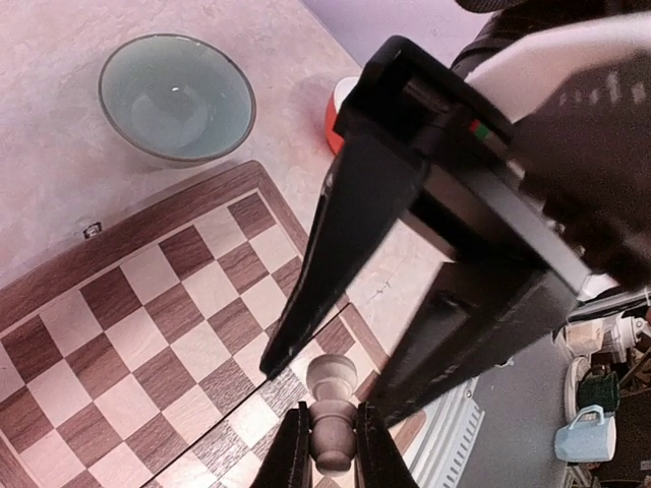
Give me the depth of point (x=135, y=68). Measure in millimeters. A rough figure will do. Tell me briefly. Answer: The distance between the lens and point (x=135, y=68) is 218 mm.
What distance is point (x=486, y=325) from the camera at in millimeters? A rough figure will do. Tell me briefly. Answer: Along the camera's viewing axis, point (x=486, y=325) is 88 mm out.
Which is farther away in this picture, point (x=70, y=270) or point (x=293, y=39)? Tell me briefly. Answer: Comparing point (x=293, y=39) and point (x=70, y=270), the more distant object is point (x=293, y=39).
